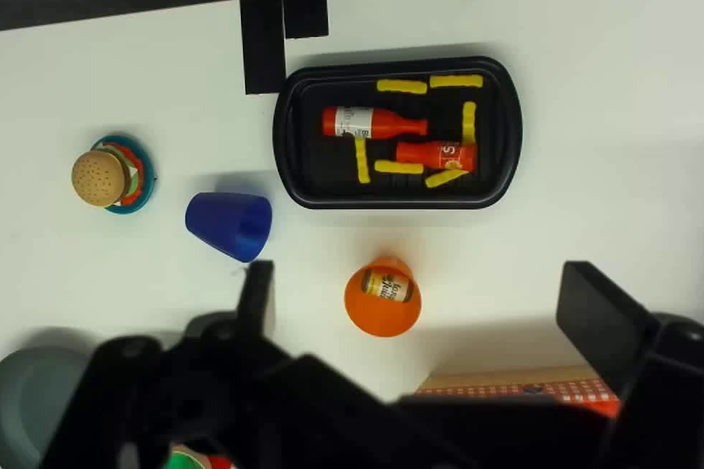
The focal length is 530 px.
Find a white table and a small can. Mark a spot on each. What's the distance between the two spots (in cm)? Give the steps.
White table: at (606, 57), depth ≈ 51.6 cm
Small can: at (387, 285), depth ≈ 55.0 cm
Offset across the image ≈ 30.9 cm
Depth offset = 55.0 − 51.6 = 3.4 cm
Total distance = √(offset across the image² + depth offset²) = √(30.9² + 3.4²) = 31.1 cm
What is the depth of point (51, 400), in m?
0.778
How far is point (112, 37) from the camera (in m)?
0.639
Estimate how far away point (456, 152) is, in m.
0.538
